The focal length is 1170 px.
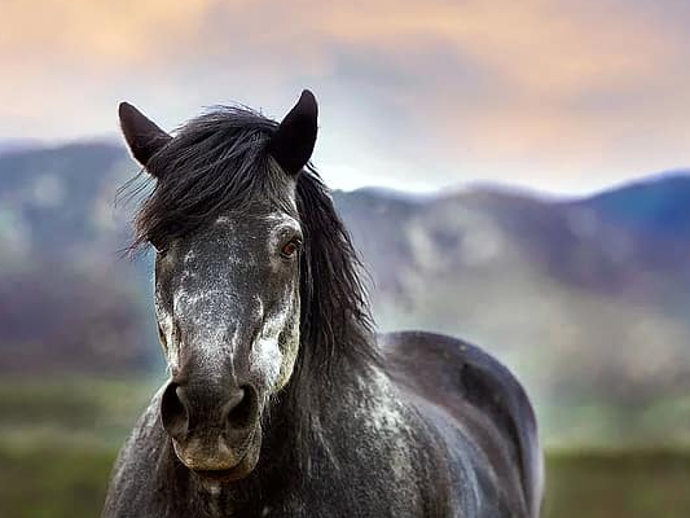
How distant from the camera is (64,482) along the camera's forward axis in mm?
19460

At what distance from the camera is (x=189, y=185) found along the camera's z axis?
10.9 feet

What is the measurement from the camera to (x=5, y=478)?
61.0ft

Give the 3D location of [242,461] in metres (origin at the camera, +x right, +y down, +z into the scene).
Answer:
(-0.27, 0.53, 3.07)

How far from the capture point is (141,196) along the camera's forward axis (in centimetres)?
384

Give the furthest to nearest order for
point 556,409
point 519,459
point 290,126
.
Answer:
point 556,409 → point 519,459 → point 290,126

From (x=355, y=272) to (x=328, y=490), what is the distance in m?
0.72

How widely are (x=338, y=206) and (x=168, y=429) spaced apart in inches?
49.9

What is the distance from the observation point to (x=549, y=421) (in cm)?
878

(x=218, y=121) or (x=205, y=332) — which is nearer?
(x=205, y=332)

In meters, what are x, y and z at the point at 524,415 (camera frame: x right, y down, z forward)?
(0.97, 0.84, 6.24)

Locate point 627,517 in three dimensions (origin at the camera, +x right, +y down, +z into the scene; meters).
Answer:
(5.57, 5.10, 22.82)

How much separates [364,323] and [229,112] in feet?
2.76

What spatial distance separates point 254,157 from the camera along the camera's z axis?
3.46 metres

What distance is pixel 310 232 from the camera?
3.67 meters

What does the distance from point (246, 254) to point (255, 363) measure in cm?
32

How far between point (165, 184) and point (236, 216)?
10.7 inches

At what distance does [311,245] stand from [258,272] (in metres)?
0.51

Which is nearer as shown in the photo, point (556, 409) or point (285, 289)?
point (285, 289)

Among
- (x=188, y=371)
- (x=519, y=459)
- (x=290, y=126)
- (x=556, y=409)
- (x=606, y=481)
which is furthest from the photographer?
(x=606, y=481)

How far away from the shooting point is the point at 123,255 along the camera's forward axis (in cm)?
369

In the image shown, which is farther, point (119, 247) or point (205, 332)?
point (119, 247)

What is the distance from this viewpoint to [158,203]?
3.33m
